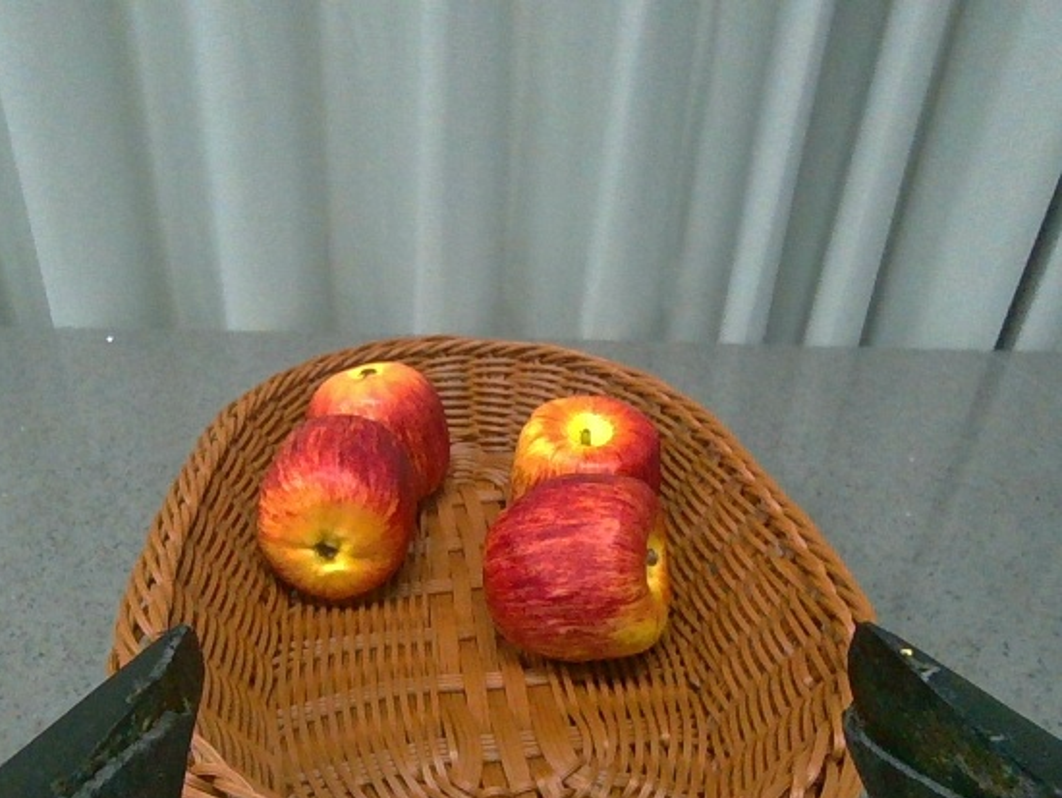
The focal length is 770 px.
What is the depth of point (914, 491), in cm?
43.6
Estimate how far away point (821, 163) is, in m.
0.597
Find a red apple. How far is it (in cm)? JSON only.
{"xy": [387, 391], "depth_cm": 35.6}
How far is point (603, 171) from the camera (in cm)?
59.1
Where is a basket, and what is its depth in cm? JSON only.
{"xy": [394, 768], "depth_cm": 25.0}
